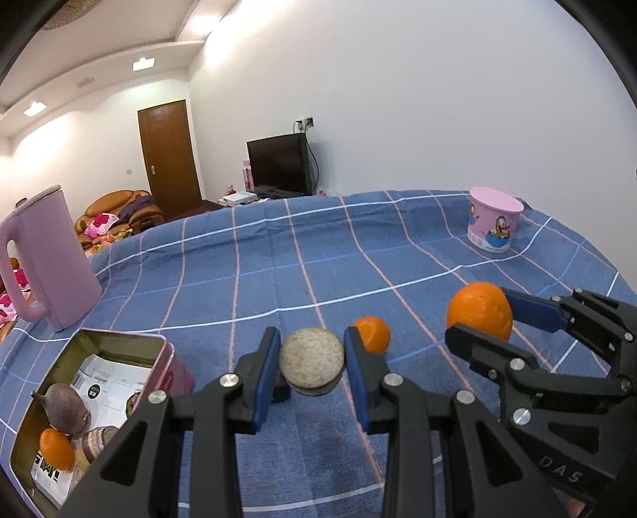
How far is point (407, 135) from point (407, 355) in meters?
1.160

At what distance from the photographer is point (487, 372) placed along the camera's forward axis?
3.17 inches

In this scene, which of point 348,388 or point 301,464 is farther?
point 348,388

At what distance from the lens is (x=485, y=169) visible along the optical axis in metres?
0.761

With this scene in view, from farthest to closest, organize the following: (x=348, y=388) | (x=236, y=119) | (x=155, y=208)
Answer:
(x=155, y=208) → (x=236, y=119) → (x=348, y=388)

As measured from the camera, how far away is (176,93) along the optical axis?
9.220ft

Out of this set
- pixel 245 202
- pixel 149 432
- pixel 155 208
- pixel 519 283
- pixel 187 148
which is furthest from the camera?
pixel 187 148

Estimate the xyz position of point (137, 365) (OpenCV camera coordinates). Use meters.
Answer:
(-0.174, 0.092, 0.184)

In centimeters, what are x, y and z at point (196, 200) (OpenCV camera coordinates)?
(-204.9, -128.8, 386.9)

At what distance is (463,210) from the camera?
38.1cm

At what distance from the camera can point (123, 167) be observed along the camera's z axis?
2.737 m

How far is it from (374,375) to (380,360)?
0.011 metres

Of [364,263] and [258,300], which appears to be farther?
[364,263]

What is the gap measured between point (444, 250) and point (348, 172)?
1225 mm

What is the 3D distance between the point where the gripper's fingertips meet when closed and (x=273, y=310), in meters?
0.128

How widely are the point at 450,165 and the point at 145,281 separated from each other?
1165 millimetres

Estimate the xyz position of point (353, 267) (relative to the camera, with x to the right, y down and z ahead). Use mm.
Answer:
(54, -7, 311)

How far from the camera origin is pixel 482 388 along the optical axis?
13.8cm

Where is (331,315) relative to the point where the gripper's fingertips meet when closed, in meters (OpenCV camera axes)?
(0.020, 0.008, 0.106)

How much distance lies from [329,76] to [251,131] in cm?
116.2

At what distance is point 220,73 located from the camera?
79.06 inches

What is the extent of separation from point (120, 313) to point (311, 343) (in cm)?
30.5

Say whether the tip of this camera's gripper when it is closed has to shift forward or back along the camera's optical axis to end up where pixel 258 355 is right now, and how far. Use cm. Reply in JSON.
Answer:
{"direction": "back", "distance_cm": 3.6}

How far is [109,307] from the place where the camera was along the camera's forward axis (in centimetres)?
27.3

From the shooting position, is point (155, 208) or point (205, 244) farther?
point (155, 208)

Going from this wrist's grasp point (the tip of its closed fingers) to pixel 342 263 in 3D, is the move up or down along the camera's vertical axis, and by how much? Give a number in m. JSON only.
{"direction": "up", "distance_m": 0.047}

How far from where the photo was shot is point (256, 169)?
1.911 meters
